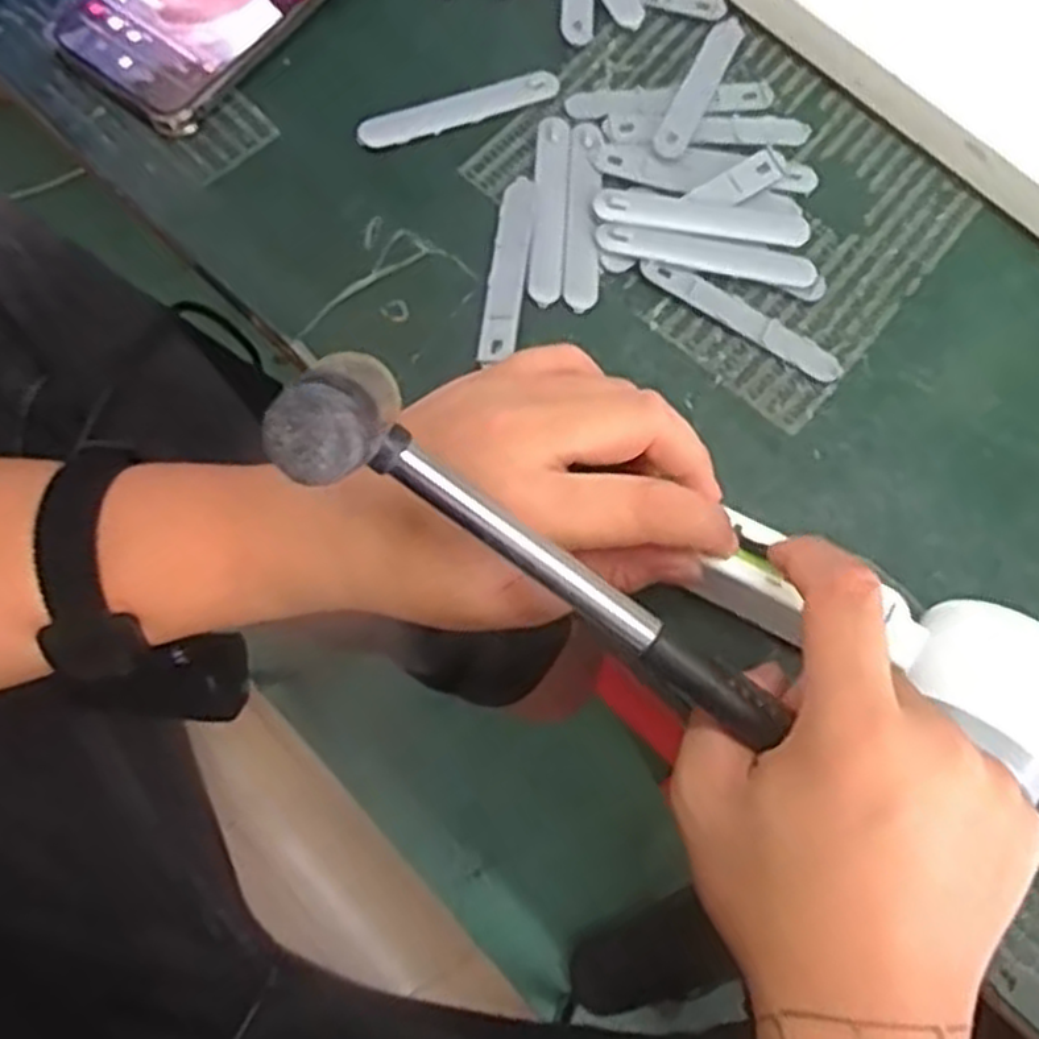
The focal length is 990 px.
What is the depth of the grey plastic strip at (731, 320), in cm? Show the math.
Edge pixels: (643, 261), (839, 377)
True size ≈ 9.9 cm
Size in pixels = √((839 - 643)² + (377 - 261)²) = 228 px
Depth = focal length × true size / size in pixels = 990 × 9.9 / 228 = 43.0 cm
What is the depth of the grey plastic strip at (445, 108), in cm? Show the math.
Edge pixels: (356, 140), (559, 83)
True size ≈ 9.6 cm
Size in pixels = √((559 - 356)² + (140 - 83)²) = 211 px
Depth = focal length × true size / size in pixels = 990 × 9.6 / 211 = 45.0 cm
